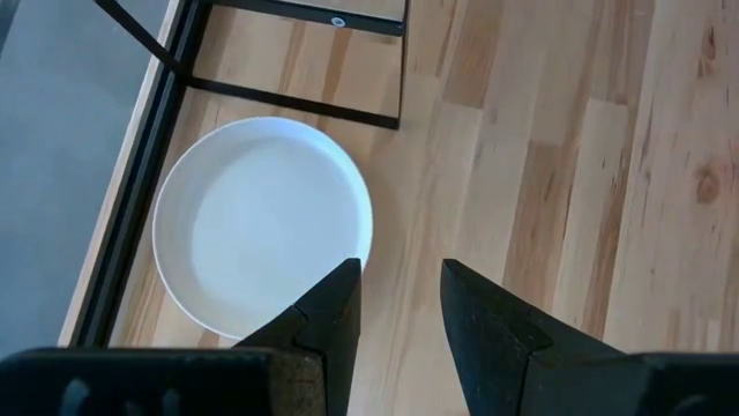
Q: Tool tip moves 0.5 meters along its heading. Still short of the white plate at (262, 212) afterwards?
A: no
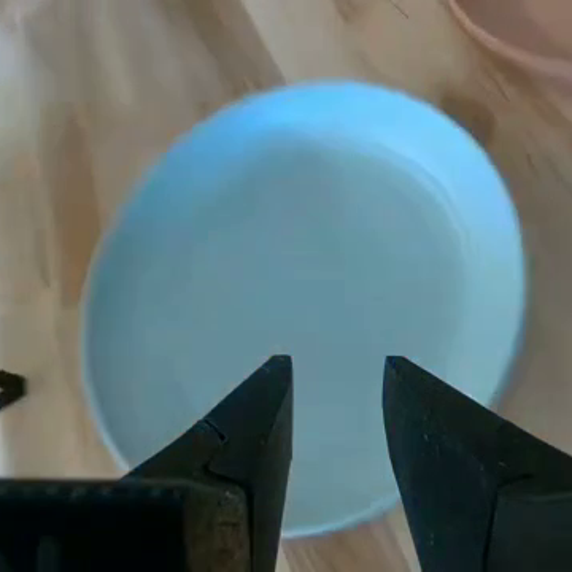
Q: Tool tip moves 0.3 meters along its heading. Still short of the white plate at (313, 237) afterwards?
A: no
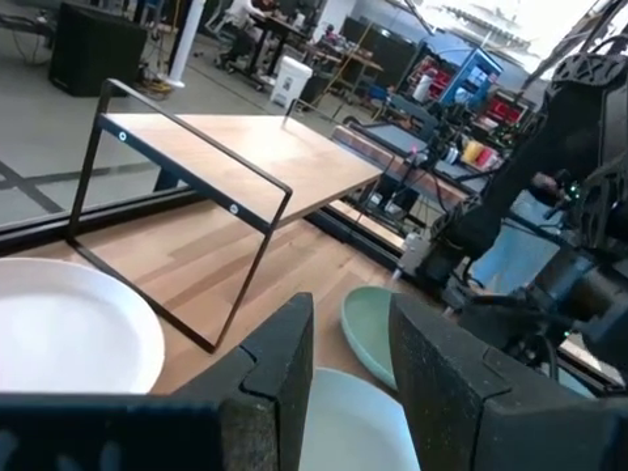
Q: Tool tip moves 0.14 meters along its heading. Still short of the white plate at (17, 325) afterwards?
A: yes
